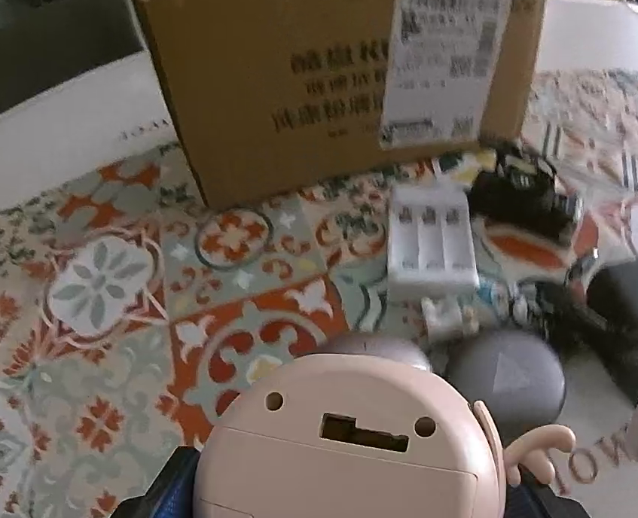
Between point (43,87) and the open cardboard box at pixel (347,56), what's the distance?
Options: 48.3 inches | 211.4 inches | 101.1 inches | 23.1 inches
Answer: 23.1 inches
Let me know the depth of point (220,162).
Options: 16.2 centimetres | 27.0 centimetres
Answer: 27.0 centimetres
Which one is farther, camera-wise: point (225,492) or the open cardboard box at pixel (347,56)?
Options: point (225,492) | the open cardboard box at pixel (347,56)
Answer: the open cardboard box at pixel (347,56)
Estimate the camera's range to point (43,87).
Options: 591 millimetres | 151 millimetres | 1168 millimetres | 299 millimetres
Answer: 591 millimetres
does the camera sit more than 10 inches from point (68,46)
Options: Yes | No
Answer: Yes
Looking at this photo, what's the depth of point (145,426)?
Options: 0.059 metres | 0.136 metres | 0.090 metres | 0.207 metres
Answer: 0.207 metres
